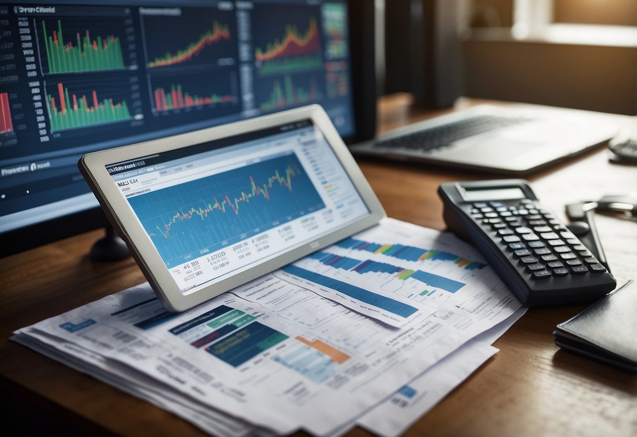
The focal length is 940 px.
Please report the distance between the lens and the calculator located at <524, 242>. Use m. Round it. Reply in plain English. The calculator located at <524, 242> is at a depth of 0.76 metres.
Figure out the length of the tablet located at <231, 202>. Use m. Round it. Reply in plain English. The object referred to as the tablet located at <231, 202> is roughly 0.21 metres long.
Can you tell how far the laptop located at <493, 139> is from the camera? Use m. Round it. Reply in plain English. The estimated depth of the laptop located at <493, 139> from the camera is 1.13 metres.
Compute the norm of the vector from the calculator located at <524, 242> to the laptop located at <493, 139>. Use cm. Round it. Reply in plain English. The distance from the calculator located at <524, 242> to the laptop located at <493, 139> is 39 centimetres.
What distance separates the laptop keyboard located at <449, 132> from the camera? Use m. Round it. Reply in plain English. Relative to the camera, the laptop keyboard located at <449, 132> sits at a depth of 1.18 metres.
